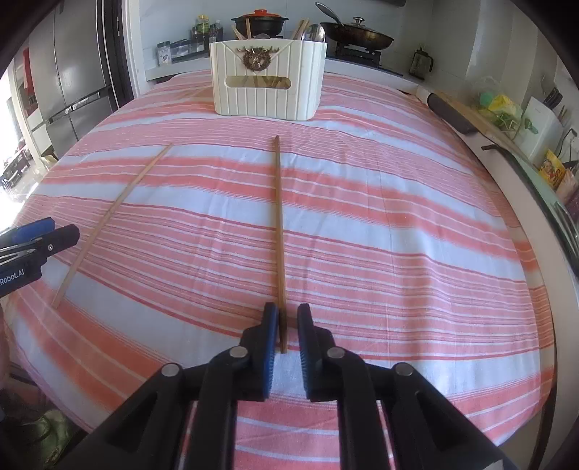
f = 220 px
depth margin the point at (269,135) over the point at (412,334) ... 129 mm
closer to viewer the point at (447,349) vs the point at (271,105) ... The point at (447,349)
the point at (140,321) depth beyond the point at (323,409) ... 20 mm
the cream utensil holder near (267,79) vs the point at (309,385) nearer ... The point at (309,385)
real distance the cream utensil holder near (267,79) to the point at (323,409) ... 349 mm
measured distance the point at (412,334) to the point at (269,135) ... 256 mm
